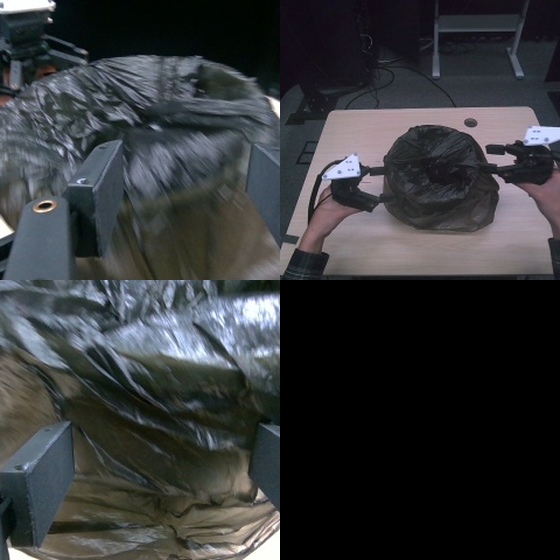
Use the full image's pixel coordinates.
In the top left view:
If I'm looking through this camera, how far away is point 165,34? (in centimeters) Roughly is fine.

130 cm

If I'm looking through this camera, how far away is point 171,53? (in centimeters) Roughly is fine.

137 cm

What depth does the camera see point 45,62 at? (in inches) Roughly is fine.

13 in

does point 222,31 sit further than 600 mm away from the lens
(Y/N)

Y

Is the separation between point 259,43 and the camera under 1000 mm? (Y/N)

N

